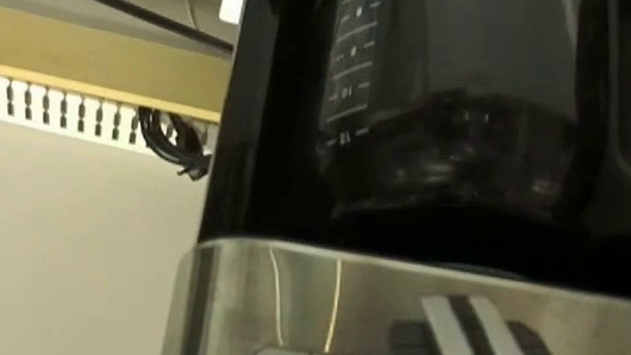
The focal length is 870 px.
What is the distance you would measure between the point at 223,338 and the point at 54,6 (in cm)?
48.8

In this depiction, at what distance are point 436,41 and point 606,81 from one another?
0.211 ft

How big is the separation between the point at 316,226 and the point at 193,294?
88 millimetres

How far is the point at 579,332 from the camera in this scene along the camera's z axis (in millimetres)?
251

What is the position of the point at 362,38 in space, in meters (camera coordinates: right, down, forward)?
(0.018, -0.053, 0.344)

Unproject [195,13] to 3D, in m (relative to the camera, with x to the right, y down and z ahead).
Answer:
(-0.093, -0.125, 0.690)

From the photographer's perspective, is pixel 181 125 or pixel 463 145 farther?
pixel 181 125

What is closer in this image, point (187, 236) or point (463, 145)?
point (463, 145)

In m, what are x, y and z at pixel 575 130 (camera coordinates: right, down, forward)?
(0.092, -0.016, 0.315)

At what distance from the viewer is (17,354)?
0.590 meters

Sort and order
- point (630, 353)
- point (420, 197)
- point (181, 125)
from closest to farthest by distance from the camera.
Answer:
point (630, 353) < point (420, 197) < point (181, 125)

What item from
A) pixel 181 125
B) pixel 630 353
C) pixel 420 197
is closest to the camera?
pixel 630 353

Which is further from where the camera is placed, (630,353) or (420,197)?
(420,197)

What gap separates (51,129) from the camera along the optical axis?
640 millimetres

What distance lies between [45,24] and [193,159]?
13.8cm

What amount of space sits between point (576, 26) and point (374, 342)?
0.506 feet

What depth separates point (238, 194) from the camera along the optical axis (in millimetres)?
336

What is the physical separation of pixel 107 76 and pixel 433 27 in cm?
32.9

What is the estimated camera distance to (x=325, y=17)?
0.367 metres

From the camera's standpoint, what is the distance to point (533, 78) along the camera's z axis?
0.320 meters

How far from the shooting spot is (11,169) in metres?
0.643

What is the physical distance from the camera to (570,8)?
0.335 m

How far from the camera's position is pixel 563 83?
1.052 feet
